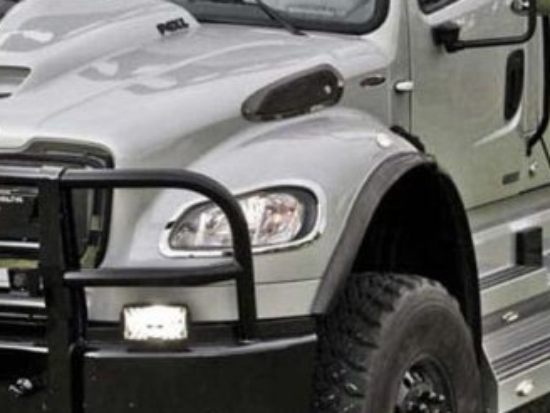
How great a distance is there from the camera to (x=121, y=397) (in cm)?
643

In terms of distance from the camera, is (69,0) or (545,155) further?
(545,155)

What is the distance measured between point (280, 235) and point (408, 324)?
0.65 metres

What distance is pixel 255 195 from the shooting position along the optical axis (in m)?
6.58

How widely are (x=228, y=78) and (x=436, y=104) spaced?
115cm

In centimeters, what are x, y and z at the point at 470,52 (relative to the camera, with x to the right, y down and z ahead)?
(70, -55, 800)

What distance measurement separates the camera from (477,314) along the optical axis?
307 inches

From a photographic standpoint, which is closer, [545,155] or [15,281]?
[15,281]

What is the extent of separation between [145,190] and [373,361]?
0.92 metres

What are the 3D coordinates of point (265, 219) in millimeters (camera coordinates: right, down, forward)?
(-27, 37, 6588)

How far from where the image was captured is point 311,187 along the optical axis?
21.9 ft

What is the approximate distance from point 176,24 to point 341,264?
3.69 feet

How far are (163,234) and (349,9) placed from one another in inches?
54.5

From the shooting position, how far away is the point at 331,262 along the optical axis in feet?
21.9

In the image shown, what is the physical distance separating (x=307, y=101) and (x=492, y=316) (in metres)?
1.64

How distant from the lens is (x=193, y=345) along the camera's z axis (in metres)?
6.51

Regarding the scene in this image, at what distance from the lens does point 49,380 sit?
645 centimetres

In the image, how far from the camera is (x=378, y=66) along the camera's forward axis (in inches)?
291

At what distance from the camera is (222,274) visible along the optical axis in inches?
249

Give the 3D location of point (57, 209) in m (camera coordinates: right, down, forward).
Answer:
(-0.61, 0.01, 6.31)

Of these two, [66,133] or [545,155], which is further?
[545,155]
